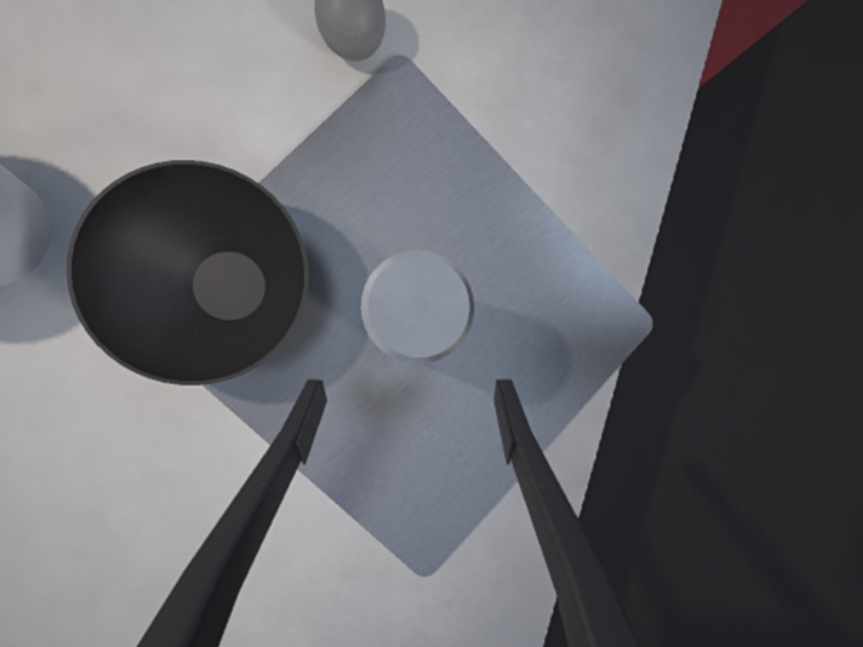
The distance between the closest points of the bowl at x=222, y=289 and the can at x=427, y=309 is 43 mm.
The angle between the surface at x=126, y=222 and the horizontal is 57 deg.
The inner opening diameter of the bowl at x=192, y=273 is 149 mm.
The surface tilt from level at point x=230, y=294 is 0 deg.
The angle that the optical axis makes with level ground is 82 deg.
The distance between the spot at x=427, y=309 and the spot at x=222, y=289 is 203 mm.
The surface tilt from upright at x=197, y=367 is 32 deg.
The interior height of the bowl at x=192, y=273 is 59 mm.
